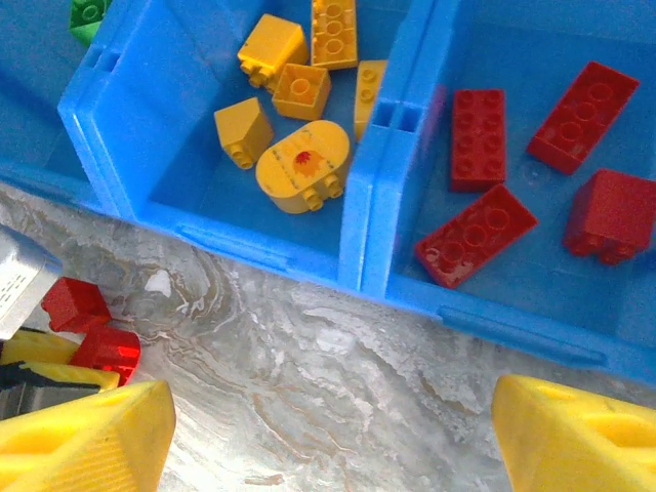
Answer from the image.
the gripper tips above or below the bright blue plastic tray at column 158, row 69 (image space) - below
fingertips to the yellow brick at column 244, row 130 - 21.4cm
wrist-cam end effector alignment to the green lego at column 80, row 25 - left: 19.6cm / up: 9.7cm
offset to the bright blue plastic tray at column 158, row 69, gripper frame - left: 9.6cm / up: 6.7cm / forward: 17.4cm
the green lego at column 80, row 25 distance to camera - 31.2cm
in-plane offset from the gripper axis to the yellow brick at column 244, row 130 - left: 5.7cm / up: 2.8cm
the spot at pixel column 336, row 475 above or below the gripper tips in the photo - below
